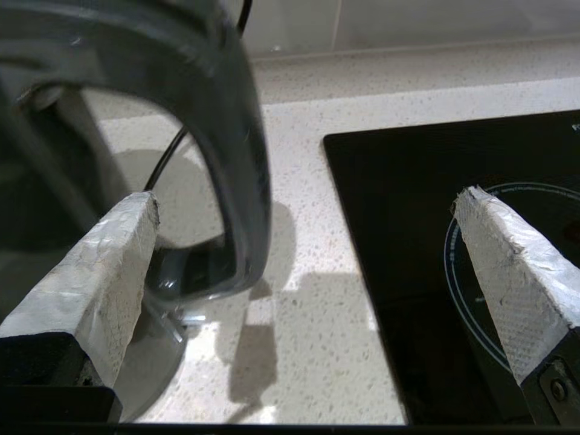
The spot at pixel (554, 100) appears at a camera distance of 43.7 cm.
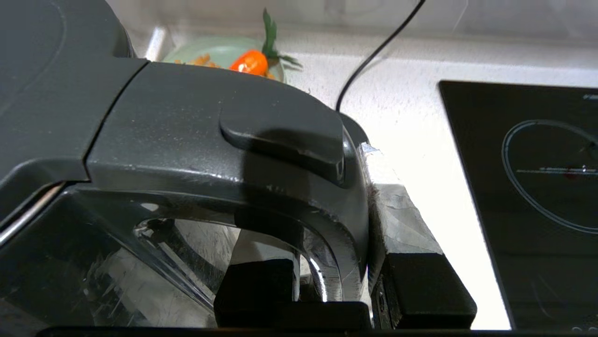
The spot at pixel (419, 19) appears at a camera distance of 50.3 cm.
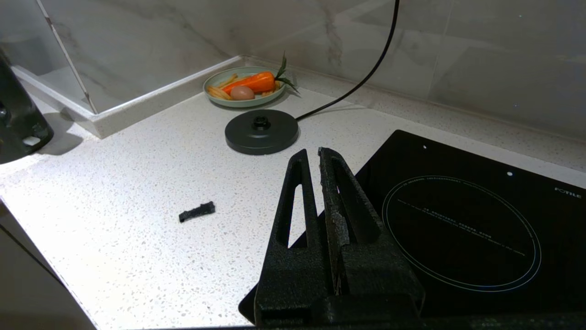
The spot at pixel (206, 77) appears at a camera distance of 73.3 cm.
